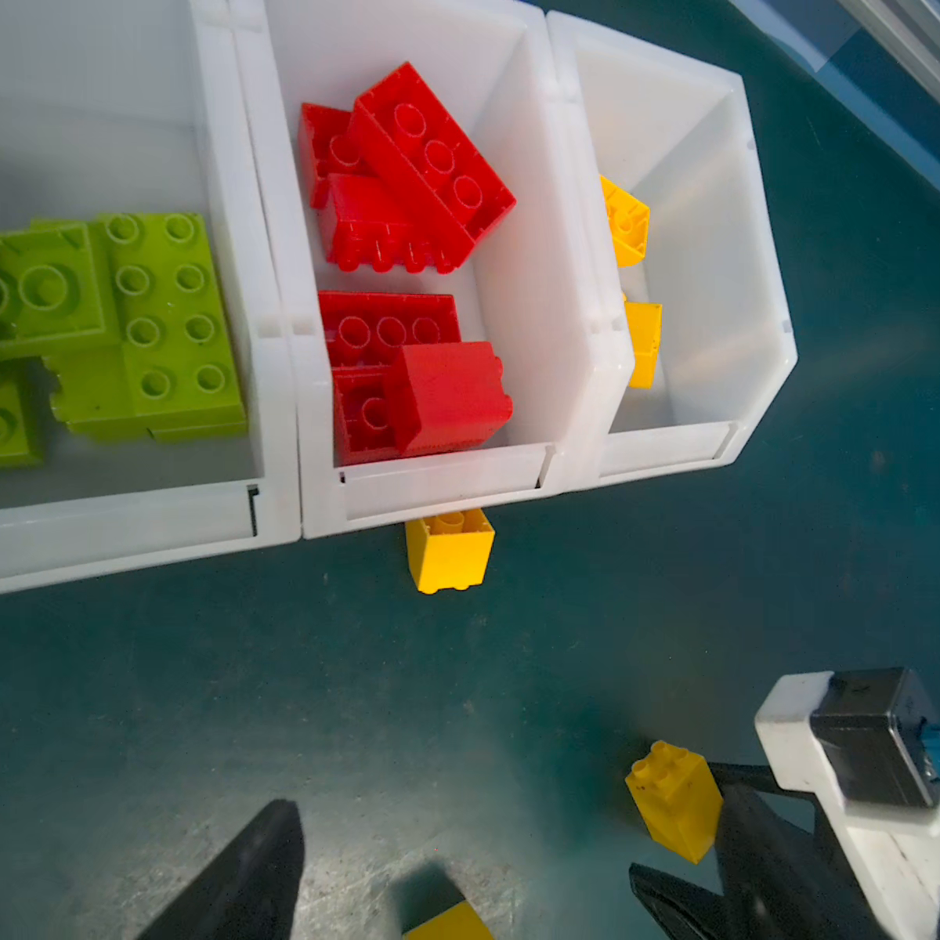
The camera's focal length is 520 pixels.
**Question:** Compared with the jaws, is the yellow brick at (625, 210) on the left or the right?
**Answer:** right

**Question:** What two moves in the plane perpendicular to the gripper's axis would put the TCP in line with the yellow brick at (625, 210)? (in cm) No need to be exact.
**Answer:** right 7 cm, up 10 cm

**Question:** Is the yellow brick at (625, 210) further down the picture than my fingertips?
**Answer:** no

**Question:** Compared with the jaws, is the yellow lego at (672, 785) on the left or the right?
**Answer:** right

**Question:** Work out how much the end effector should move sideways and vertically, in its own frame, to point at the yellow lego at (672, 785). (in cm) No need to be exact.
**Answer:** right 9 cm, down 15 cm

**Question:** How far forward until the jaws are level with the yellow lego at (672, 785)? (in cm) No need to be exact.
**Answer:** roughly 12 cm

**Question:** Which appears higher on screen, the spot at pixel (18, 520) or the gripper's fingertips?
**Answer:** the spot at pixel (18, 520)

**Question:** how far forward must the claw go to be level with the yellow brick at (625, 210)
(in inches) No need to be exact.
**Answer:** roughly 11 in

